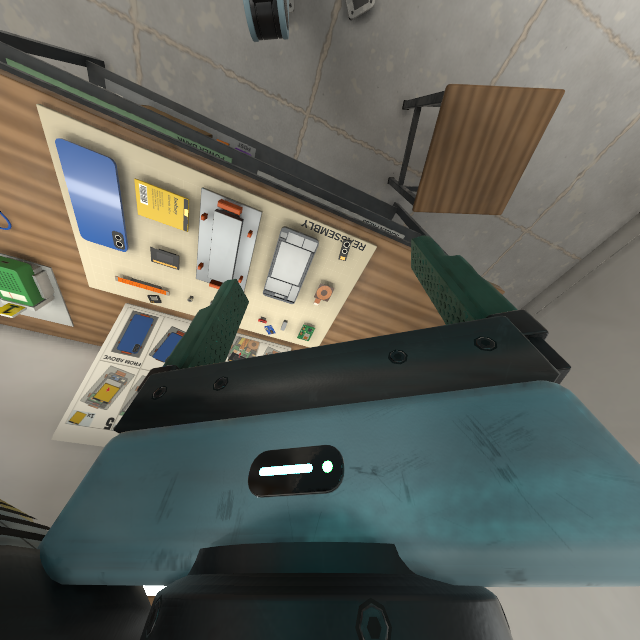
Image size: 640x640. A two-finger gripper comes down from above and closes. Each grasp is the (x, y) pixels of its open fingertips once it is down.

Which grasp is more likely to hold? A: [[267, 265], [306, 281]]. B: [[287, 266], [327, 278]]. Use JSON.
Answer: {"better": "A", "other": "finger_hits_object"}

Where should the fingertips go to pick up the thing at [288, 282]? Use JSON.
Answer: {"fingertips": [[268, 259], [309, 273]]}

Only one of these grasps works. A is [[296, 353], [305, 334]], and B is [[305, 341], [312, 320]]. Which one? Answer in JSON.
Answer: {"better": "B", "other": "finger_hits_object"}

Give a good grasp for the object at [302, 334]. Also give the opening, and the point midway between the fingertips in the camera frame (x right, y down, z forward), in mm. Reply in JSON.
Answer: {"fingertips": [[295, 329], [316, 335]], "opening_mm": 59, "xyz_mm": [-37, 34, 612]}

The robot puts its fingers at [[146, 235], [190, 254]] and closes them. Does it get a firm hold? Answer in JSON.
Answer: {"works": false, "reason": "slips"}

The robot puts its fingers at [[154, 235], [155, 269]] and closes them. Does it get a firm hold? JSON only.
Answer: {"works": true}

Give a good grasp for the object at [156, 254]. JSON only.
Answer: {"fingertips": [[166, 244], [168, 271]]}

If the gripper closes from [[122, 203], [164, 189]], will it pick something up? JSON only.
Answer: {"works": false, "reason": "finger_hits_object"}

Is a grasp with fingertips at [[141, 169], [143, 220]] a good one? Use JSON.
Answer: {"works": true}

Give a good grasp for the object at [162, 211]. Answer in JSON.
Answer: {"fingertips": [[164, 180], [166, 230]]}

